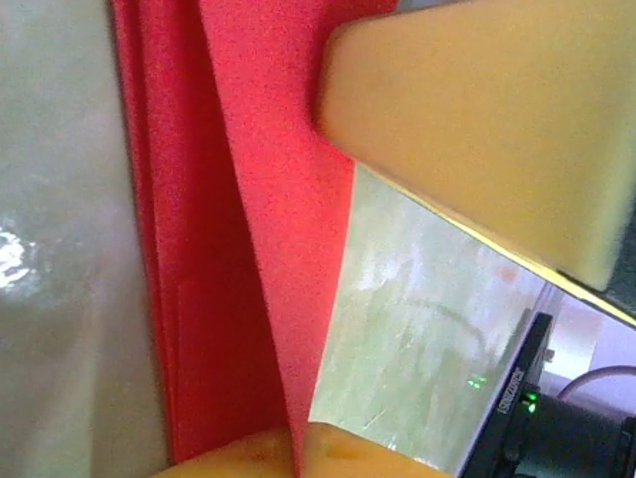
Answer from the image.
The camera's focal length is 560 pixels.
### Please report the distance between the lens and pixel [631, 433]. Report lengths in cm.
roughly 33.4 cm

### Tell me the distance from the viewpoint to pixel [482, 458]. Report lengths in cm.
roughly 32.2 cm

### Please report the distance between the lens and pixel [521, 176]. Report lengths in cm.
roughly 6.5 cm

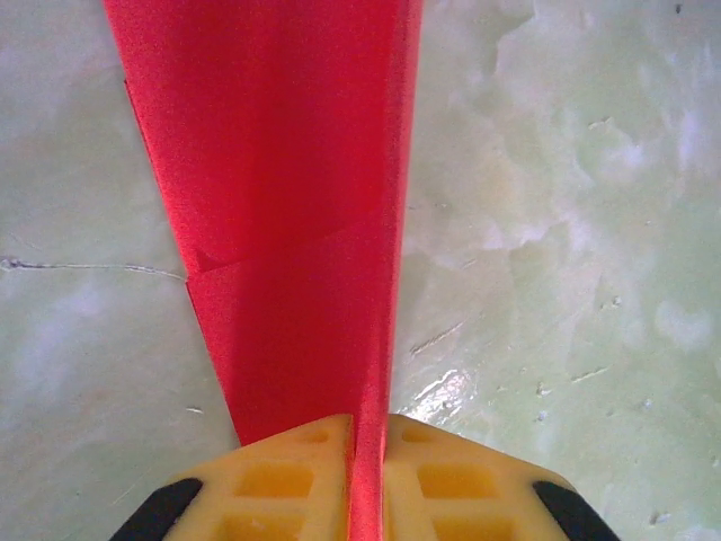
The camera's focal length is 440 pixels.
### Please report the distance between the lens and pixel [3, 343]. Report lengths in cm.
roughly 7.6 cm

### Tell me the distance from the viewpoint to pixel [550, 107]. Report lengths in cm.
roughly 12.9 cm

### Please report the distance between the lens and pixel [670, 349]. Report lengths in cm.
roughly 13.7 cm

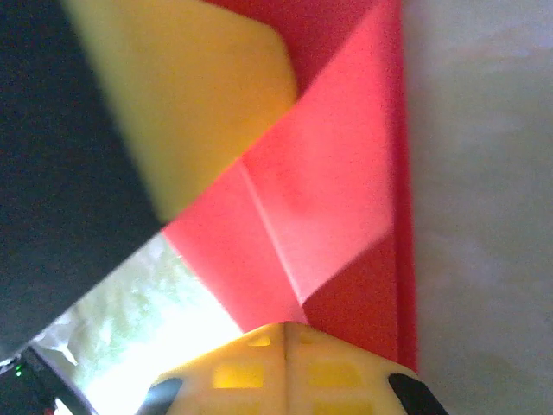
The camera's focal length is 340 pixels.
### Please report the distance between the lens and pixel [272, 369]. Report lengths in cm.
roughly 6.6 cm

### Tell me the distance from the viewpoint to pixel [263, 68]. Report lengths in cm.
roughly 6.1 cm

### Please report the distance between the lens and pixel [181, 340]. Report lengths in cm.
roughly 14.2 cm

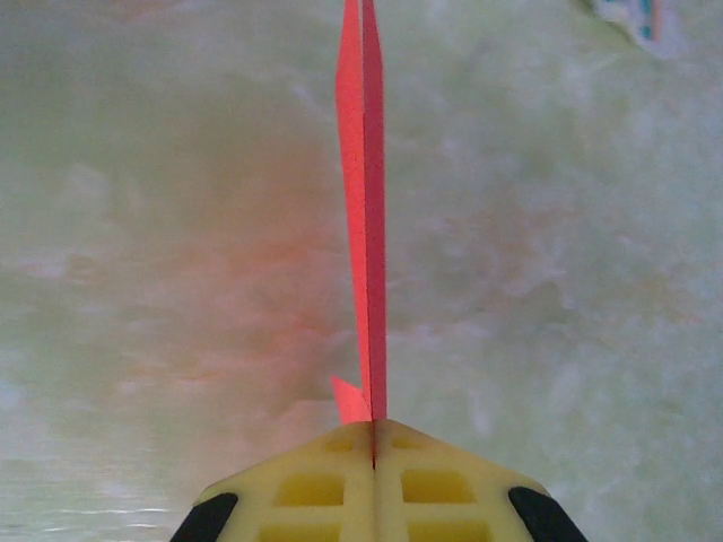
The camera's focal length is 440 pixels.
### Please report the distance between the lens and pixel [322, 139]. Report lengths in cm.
roughly 18.4 cm

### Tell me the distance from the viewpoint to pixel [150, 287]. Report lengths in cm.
roughly 14.9 cm

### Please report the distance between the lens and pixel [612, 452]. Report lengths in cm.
roughly 28.2 cm

